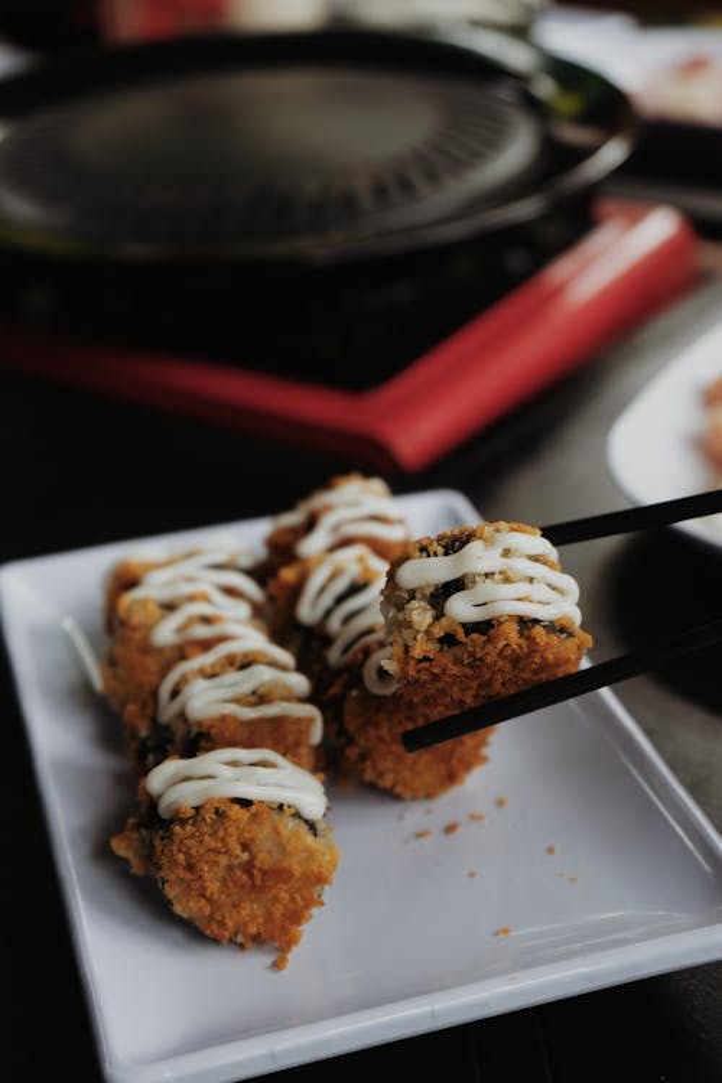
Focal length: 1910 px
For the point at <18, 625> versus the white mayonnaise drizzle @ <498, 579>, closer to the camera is the white mayonnaise drizzle @ <498, 579>.
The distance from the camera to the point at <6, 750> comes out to 48 cm.
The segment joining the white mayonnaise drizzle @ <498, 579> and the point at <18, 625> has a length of 16 cm.
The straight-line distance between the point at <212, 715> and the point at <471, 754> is 6 cm.
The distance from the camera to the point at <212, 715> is 41 cm.
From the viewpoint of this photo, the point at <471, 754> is 43 cm away.
